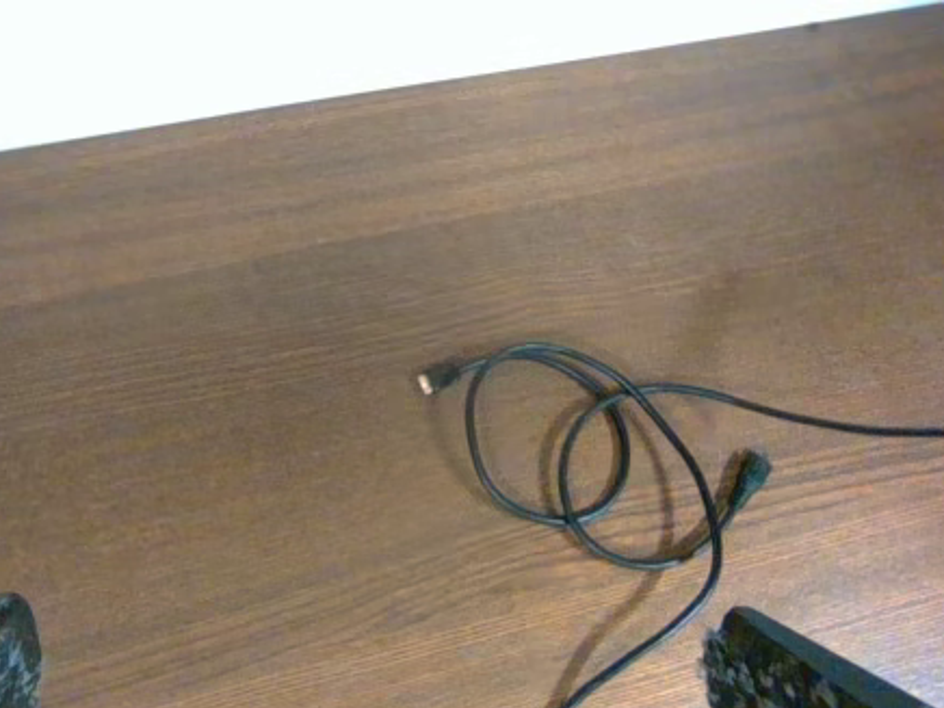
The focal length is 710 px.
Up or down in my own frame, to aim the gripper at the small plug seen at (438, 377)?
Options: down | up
down
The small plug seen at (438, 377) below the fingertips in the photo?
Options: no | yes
no
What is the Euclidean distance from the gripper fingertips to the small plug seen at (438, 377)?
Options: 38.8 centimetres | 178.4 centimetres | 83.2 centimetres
38.8 centimetres
